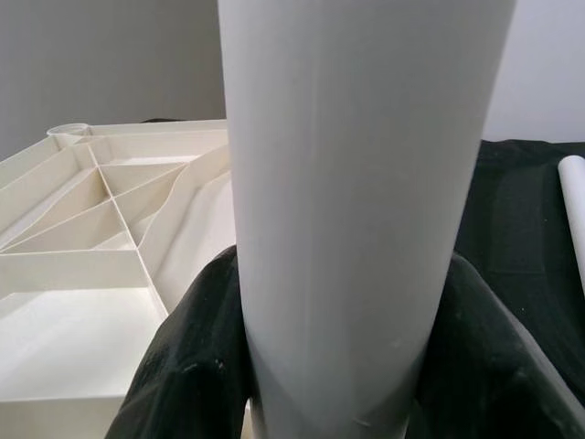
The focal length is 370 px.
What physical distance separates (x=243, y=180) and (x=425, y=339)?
40 mm

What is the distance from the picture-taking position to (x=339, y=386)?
2.35 inches

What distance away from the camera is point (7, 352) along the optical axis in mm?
194

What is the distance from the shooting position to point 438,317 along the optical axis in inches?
2.46

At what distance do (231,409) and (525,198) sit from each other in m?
0.37

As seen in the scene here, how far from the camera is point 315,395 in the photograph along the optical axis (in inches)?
2.40

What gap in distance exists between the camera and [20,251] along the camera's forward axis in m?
0.26

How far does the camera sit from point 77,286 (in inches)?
9.52

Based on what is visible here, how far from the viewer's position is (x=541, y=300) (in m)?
0.24

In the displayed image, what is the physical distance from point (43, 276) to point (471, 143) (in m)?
0.27

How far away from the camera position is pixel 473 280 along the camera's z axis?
66 millimetres

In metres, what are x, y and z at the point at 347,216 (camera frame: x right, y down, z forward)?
(0.008, 0.000, 0.051)

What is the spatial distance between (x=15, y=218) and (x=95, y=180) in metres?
0.08

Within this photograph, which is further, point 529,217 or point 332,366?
point 529,217

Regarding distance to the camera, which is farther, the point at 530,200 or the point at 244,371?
the point at 530,200

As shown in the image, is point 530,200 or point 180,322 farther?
point 530,200

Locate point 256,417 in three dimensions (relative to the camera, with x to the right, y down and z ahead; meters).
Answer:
(-0.007, 0.039, 0.071)

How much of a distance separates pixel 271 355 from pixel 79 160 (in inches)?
16.81

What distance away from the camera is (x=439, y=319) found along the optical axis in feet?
0.20

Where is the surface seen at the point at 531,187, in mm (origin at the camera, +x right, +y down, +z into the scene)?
(232, -27, 354)

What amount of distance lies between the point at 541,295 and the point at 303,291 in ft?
0.82
